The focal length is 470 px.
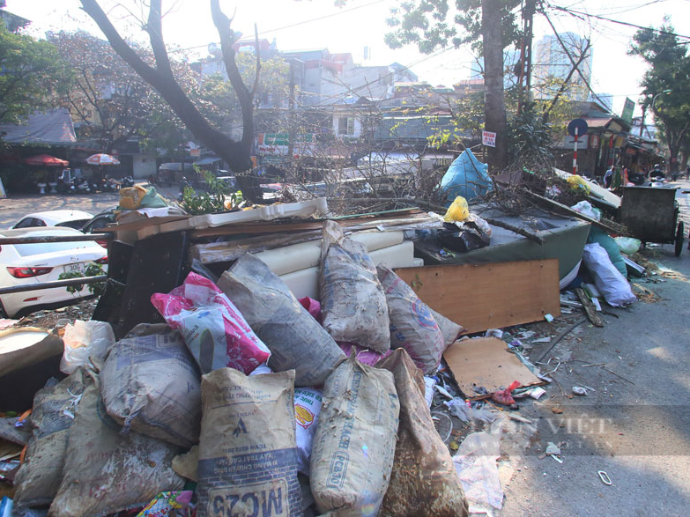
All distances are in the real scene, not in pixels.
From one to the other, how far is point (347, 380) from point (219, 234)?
1426mm

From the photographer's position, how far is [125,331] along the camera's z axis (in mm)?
3027

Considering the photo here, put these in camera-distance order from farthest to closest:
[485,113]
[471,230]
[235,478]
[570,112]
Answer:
[570,112]
[485,113]
[471,230]
[235,478]

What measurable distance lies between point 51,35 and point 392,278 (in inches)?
1165

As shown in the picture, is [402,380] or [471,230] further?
[471,230]

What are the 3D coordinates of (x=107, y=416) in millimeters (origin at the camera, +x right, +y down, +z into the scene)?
(-935, 622, 1870)

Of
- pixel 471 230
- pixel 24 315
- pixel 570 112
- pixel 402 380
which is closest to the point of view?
pixel 402 380

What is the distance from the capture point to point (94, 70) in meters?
25.6

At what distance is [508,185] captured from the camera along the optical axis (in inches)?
226

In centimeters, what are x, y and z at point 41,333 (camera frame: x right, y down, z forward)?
(-168, 42, 264)

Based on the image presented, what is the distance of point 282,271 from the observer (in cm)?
308

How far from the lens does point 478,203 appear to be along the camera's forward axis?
5.72 metres

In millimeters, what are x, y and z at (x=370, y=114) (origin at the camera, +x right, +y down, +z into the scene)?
(359, -2011, 6586)

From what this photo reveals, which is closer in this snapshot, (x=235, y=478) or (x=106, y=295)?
(x=235, y=478)

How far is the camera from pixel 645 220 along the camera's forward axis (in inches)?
276

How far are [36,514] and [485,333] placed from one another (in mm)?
3268

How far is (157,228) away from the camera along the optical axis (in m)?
2.95

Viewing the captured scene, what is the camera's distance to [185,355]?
2.11m

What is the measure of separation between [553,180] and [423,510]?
21.0 feet

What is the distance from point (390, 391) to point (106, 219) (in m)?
8.00

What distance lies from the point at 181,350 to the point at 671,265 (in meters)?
6.89

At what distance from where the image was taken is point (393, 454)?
1.93 m
